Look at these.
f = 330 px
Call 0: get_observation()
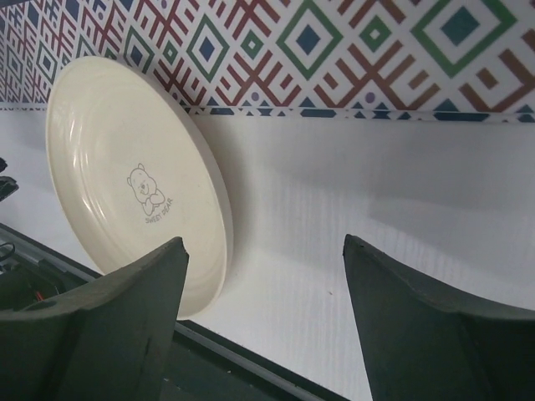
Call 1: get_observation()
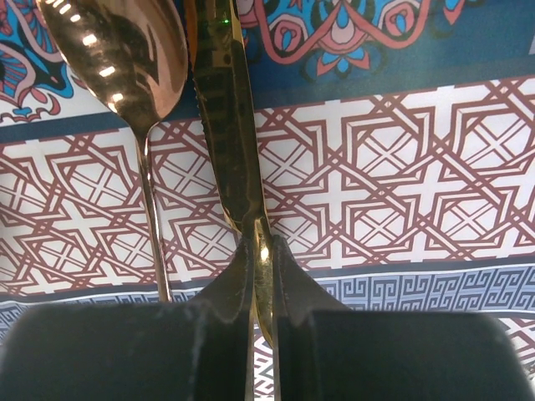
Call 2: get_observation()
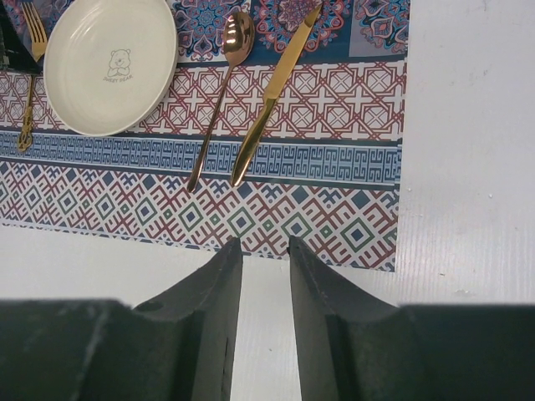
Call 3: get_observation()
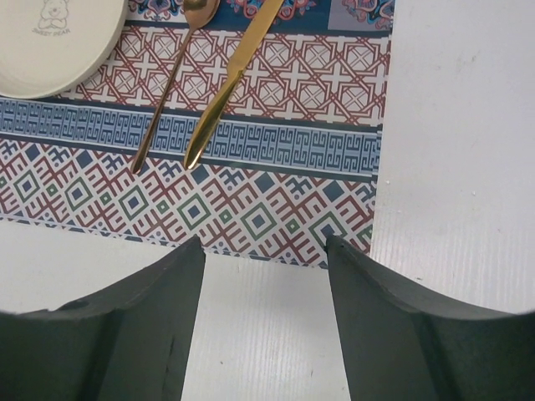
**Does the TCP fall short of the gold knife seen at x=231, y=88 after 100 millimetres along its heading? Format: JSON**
{"value": true}

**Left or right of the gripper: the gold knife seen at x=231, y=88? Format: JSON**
{"value": "left"}

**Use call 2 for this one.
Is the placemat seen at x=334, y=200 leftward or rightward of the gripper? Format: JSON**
{"value": "right"}

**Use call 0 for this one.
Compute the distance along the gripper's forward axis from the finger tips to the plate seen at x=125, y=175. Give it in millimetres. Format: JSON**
{"value_mm": 109}

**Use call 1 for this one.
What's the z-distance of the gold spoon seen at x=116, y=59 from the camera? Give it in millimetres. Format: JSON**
{"value_mm": 89}

